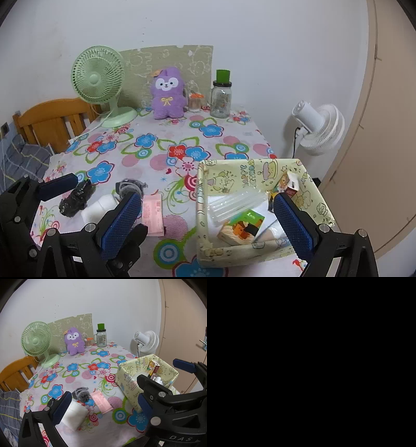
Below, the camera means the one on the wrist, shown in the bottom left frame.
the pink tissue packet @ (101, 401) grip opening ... 38 millimetres
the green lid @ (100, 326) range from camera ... 526 millimetres
